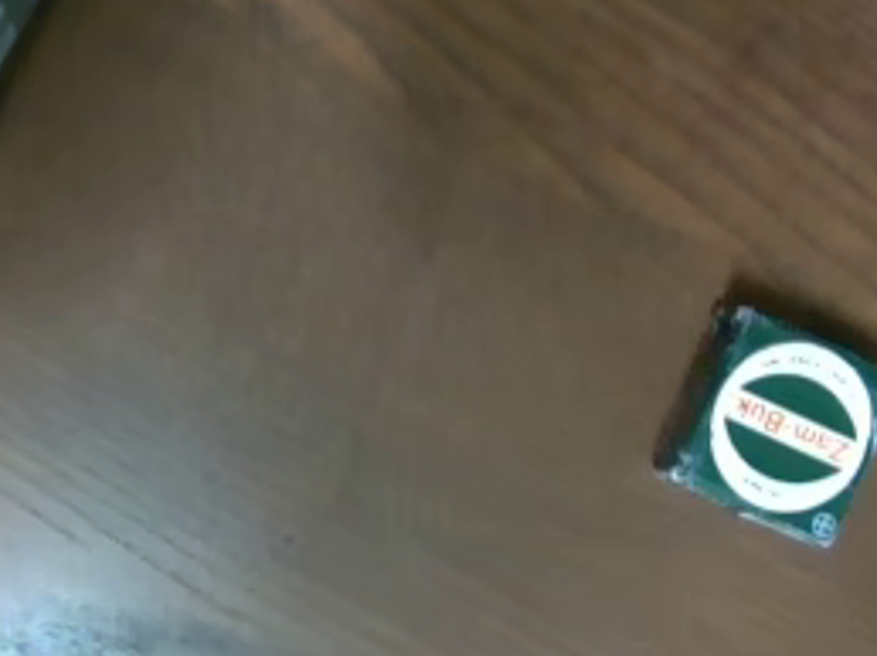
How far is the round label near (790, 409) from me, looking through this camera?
It's roughly 36.2 centimetres from the lens.
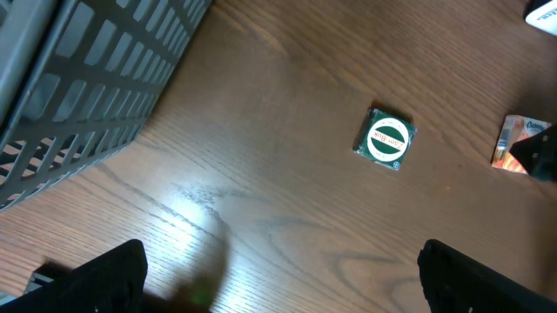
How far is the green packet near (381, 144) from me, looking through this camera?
It's roughly 36.3 centimetres from the lens.
